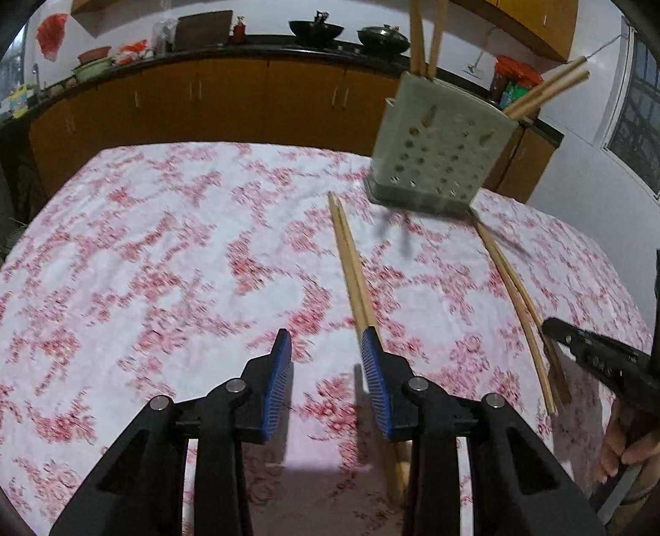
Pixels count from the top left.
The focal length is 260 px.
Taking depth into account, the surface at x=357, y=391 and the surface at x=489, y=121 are 265mm apart.
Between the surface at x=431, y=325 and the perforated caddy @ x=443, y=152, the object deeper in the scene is the perforated caddy @ x=443, y=152.
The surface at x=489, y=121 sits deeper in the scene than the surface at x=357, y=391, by 54mm.
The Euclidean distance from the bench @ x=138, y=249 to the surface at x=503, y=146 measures 369mm.
